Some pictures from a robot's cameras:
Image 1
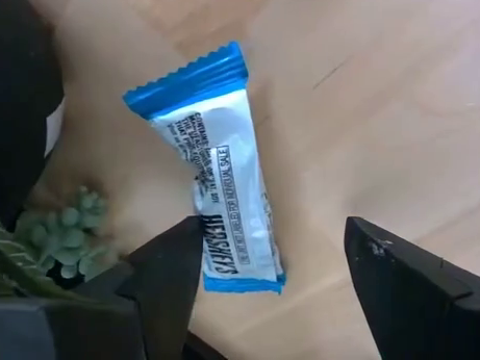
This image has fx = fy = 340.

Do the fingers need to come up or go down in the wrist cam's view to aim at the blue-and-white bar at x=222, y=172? It's up.
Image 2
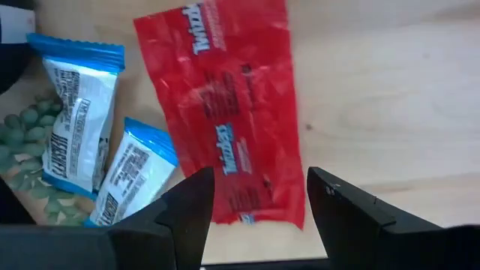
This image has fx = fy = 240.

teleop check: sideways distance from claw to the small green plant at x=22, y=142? About 10.9 centimetres left, I think.
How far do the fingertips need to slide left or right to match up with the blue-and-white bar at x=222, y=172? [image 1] Looks like 1.7 centimetres left.
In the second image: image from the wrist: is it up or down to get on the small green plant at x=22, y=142 The gripper should go up.
